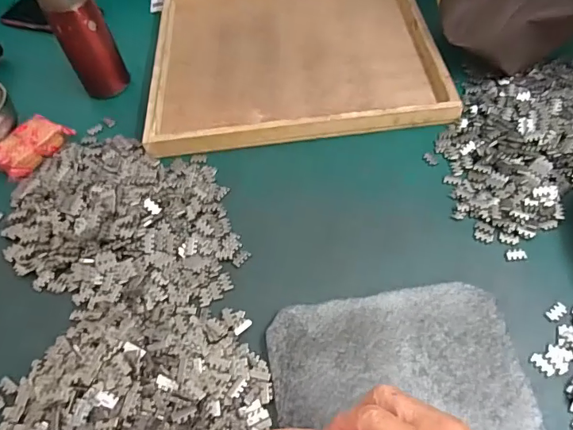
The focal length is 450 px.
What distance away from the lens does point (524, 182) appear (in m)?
0.486

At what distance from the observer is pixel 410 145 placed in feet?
1.829

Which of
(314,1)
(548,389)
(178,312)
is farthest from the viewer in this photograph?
(314,1)

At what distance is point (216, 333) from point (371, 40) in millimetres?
503

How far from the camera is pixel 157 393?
15.02 inches

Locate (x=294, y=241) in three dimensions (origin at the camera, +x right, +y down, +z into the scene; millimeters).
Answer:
(10, 29, 486)

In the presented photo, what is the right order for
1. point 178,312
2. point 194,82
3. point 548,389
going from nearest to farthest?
point 548,389, point 178,312, point 194,82

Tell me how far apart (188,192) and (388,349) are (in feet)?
0.929

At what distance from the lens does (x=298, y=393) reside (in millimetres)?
392

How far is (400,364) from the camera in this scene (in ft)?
1.303

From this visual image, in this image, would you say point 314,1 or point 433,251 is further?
point 314,1

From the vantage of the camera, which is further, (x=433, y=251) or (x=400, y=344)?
(x=433, y=251)

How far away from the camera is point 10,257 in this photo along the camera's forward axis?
1.662ft

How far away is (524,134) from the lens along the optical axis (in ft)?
1.694

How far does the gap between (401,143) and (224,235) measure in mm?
249

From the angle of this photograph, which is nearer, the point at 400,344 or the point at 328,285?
the point at 400,344

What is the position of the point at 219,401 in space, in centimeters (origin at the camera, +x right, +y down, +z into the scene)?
(-5.5, 15.6, 38.1)

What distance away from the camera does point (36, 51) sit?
778mm

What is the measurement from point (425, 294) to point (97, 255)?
0.340 m

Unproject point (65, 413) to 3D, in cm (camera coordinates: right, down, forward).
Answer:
(-17.8, 16.1, 37.8)

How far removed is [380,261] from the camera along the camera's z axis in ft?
1.544

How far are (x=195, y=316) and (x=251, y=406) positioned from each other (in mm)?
108

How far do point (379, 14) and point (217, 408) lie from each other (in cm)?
63.7
